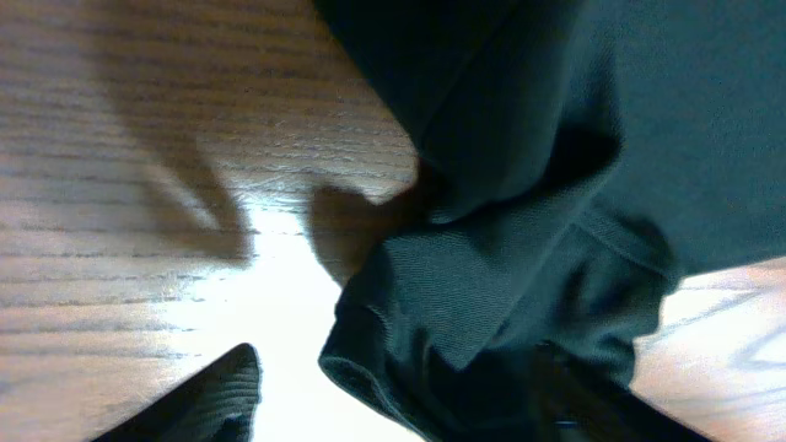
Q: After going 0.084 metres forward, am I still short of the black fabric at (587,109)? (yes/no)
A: no
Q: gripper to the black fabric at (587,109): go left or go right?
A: That's right.
